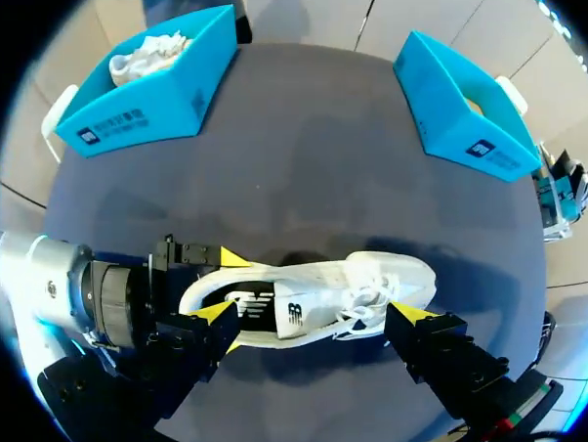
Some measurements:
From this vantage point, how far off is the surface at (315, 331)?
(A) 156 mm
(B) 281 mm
(A)
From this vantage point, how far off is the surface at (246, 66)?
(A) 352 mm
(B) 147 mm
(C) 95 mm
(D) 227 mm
(A)
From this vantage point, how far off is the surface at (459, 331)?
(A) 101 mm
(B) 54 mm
(B)
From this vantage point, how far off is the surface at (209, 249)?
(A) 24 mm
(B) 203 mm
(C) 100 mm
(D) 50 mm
(B)
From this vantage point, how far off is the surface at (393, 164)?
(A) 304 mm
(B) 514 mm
(A)
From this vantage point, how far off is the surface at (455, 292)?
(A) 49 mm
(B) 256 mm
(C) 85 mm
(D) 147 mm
(B)
